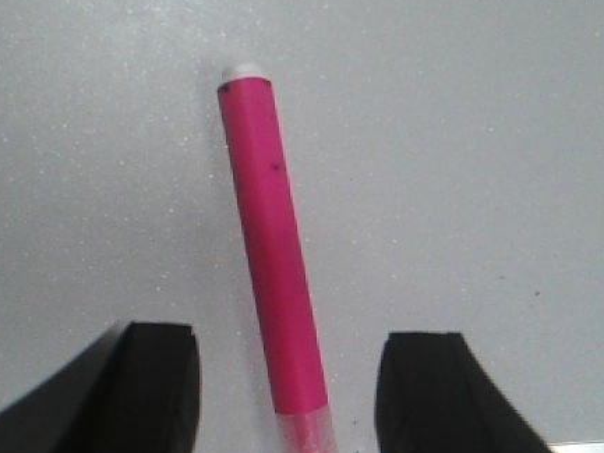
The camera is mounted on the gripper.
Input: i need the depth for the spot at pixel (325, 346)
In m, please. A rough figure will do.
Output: About 0.20 meters
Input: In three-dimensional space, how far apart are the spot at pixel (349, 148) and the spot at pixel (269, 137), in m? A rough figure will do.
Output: About 0.03 meters
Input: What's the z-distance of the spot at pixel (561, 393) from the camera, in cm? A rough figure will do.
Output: About 20 centimeters
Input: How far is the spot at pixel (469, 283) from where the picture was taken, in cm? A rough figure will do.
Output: About 20 centimeters
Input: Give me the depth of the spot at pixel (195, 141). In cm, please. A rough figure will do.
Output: About 20 centimeters
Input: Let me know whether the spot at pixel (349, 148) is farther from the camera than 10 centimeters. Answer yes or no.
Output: Yes
